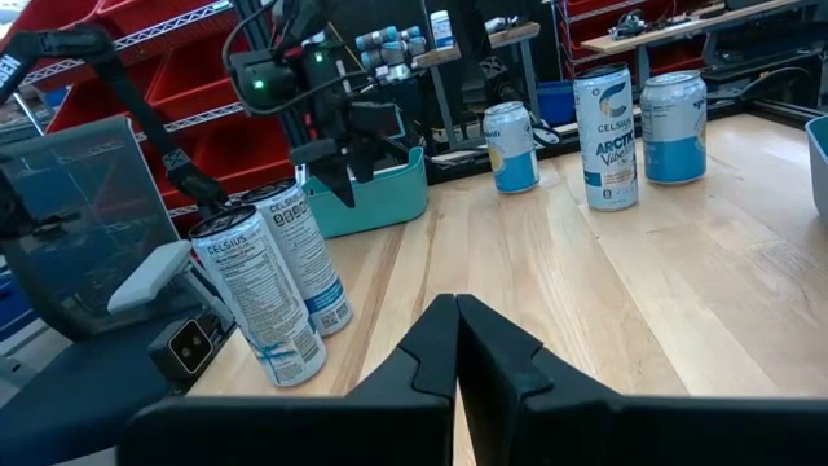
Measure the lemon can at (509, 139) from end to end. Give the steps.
Physical size ≈ 12.8 cm
Edge pixels: (503, 104), (520, 192)
Size in pixels = √((520 - 503)² + (192 - 104)²) = 90 px
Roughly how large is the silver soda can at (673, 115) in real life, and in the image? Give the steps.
Physical size ≈ 12.6 cm
Edge pixels: (673, 73), (673, 183)
Size in pixels = 183 - 73 = 110 px
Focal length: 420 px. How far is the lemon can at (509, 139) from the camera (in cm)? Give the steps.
Depth = focal length × physical size / size in pixels = 420 × 12.8 / 90 = 59.7 cm
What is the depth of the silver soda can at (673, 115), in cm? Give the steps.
Depth = focal length × physical size / size in pixels = 420 × 12.6 / 110 = 48.1 cm
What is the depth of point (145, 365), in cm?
111.4
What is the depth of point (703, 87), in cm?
45.7
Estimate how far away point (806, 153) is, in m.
0.486
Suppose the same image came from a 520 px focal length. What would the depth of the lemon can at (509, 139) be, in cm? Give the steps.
Depth = focal length × physical size / size in pixels = 520 × 12.8 / 90 = 74.0 cm
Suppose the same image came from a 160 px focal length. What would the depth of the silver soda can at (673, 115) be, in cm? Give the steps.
Depth = focal length × physical size / size in pixels = 160 × 12.6 / 110 = 18.3 cm
